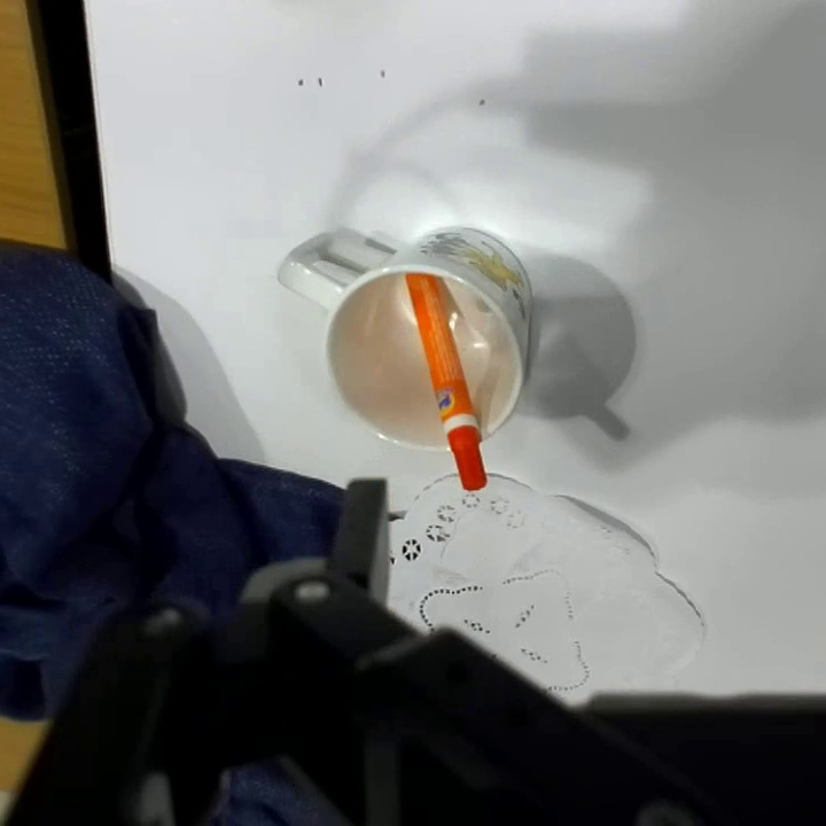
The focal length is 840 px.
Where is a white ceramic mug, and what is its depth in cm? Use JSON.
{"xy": [322, 271], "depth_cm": 39.1}
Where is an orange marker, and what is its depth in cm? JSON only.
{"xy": [444, 365], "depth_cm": 40.6}
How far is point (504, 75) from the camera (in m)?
0.402
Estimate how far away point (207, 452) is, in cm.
55.0
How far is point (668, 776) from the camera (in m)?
0.075
